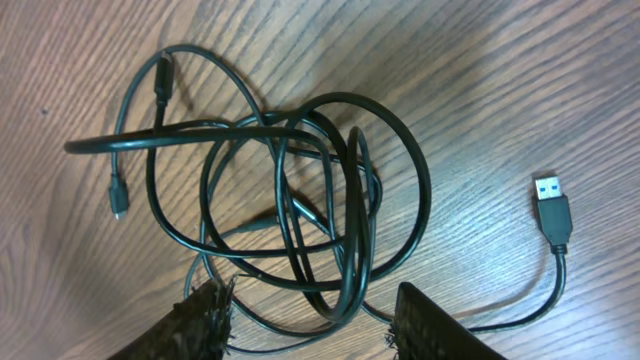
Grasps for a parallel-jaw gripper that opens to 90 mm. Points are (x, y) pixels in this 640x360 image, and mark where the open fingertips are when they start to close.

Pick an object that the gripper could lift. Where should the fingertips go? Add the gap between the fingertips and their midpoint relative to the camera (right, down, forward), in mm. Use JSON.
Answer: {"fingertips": [[524, 266], [571, 270]], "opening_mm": 28, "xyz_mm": [151, 59, 210]}

